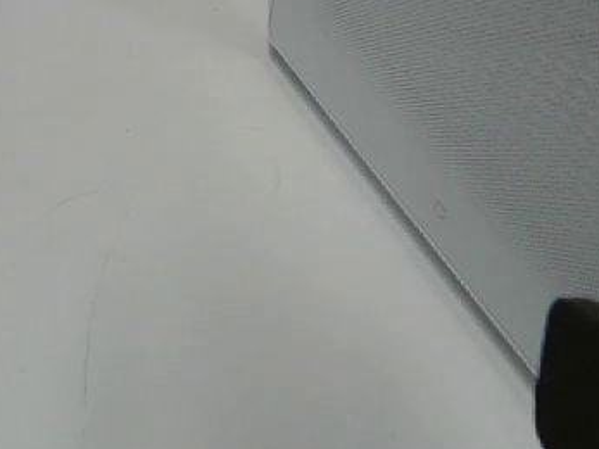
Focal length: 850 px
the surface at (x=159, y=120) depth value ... 49 cm
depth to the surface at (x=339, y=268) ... 44 cm
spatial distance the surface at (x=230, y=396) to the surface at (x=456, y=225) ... 14 cm
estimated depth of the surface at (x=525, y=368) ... 42 cm
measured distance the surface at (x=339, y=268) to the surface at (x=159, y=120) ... 14 cm
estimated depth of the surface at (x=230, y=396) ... 39 cm
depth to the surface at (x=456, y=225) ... 43 cm
